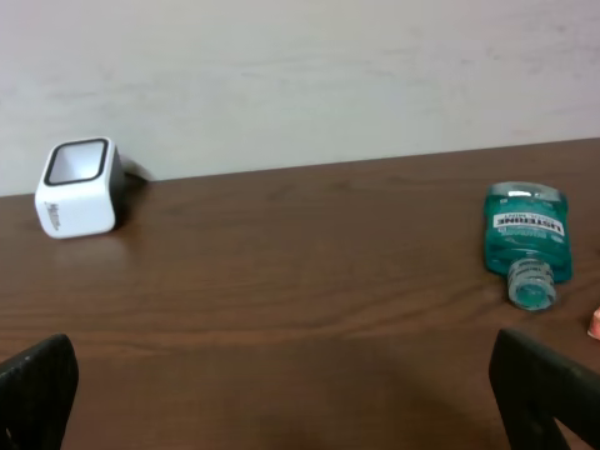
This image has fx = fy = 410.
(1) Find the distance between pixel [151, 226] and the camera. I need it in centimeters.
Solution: Roughly 48.4 centimeters.
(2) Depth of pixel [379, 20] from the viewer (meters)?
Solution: The camera is 0.503 meters from pixel [379, 20].
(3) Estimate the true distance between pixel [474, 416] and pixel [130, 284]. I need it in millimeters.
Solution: 313 millimeters
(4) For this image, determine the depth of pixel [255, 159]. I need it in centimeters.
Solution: Close to 58.3 centimeters.
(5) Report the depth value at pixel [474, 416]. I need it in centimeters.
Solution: I'd estimate 25.9 centimeters.
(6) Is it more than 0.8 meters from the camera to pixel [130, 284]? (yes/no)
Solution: no
